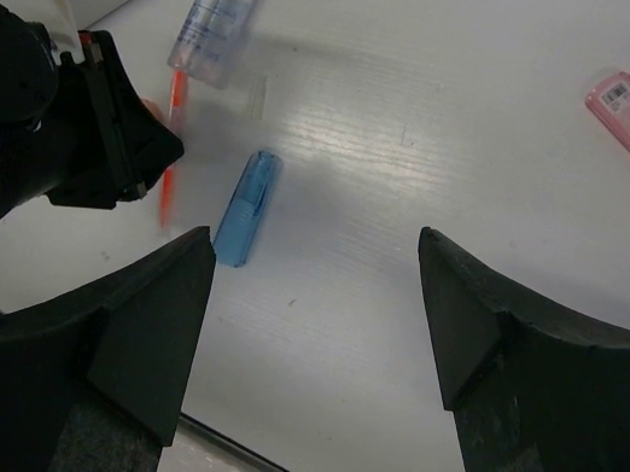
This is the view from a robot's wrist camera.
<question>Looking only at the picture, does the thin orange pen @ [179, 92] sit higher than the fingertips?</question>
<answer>Yes.</answer>
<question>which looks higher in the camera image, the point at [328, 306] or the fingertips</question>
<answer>In the camera image, the fingertips appear higher than the point at [328, 306].</answer>
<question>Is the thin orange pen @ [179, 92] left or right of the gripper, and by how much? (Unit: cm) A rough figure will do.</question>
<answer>I'd say 11 centimeters to the left.</answer>
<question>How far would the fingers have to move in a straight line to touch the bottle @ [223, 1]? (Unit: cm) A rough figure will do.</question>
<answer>Around 25 centimeters, I'd say.</answer>
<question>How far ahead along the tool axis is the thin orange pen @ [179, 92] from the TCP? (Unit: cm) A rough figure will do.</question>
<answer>The thin orange pen @ [179, 92] is 21 centimeters ahead.</answer>
